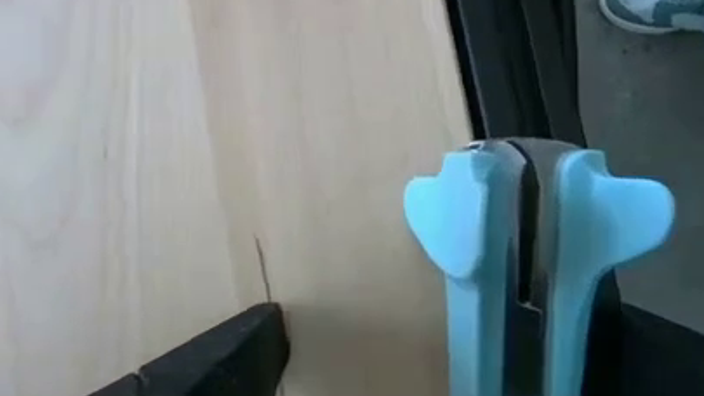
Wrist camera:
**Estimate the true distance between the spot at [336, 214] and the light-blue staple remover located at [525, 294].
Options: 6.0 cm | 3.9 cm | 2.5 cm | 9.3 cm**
3.9 cm

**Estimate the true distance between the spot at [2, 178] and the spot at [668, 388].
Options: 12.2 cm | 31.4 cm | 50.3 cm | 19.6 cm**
12.2 cm

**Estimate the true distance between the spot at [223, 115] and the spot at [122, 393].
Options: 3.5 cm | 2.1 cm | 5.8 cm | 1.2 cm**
5.8 cm

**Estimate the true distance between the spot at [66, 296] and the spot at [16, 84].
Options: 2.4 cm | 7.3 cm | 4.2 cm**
4.2 cm

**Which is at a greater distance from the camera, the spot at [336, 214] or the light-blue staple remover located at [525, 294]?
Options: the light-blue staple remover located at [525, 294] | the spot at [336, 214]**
the spot at [336, 214]

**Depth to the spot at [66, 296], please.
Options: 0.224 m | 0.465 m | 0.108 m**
0.108 m

